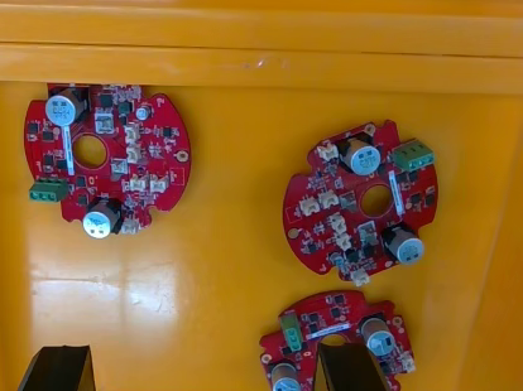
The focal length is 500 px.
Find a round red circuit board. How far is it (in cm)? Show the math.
Pixel: (150, 157)
Endpoints: (27, 158), (190, 158)
Size in pixels = 190 - 27 = 163 px
Actual size ≈ 8.9 cm
Distance from the camera = focal length * actual size / size in pixels = 500 * 8.9 / 163 = 27.3 cm
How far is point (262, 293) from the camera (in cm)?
30.2
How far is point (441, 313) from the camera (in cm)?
31.0
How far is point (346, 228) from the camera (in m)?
0.275
